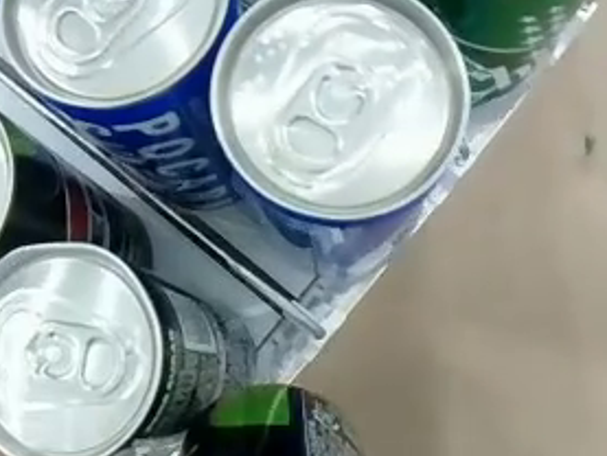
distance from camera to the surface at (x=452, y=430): 11.4 inches
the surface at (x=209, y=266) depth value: 11.6 inches
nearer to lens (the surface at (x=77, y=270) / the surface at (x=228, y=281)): the surface at (x=77, y=270)
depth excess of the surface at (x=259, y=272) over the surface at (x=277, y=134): 5.3 inches
